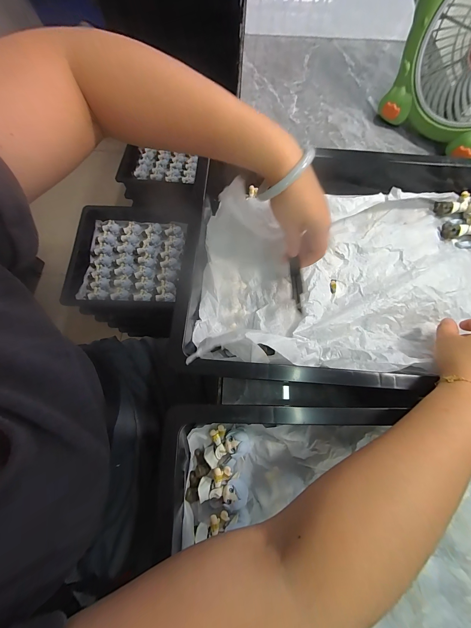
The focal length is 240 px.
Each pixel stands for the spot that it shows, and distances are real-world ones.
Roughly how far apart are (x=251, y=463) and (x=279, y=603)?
15.3cm

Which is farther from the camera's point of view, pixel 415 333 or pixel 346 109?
pixel 346 109

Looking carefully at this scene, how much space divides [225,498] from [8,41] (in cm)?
42.3

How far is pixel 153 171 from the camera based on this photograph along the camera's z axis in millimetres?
1024

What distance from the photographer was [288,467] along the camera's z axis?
0.921ft

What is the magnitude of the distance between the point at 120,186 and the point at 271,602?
5.597 feet

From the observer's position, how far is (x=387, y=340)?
0.303 m

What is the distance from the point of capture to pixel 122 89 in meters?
0.207

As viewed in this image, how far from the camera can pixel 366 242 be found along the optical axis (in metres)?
0.347

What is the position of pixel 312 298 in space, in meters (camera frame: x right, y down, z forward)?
(0.101, -0.021, 0.317)

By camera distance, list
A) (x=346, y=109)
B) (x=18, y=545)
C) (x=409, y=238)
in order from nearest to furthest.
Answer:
(x=18, y=545), (x=409, y=238), (x=346, y=109)

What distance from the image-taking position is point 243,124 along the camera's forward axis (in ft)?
0.705

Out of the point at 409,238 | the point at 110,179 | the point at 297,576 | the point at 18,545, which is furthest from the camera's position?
the point at 110,179

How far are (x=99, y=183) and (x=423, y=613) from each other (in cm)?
180.1

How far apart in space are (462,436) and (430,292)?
0.613 feet

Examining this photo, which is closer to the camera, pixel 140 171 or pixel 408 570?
pixel 408 570

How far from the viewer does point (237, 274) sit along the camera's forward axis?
0.341 metres

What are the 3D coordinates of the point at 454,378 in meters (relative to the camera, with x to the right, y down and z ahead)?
(0.193, 0.057, 0.215)

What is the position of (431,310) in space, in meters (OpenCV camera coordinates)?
(0.249, -0.005, 0.309)

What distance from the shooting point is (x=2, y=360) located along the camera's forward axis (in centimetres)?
17.7

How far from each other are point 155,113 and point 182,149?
0.040 meters

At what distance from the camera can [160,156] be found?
1.043 meters

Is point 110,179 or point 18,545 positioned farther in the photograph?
point 110,179
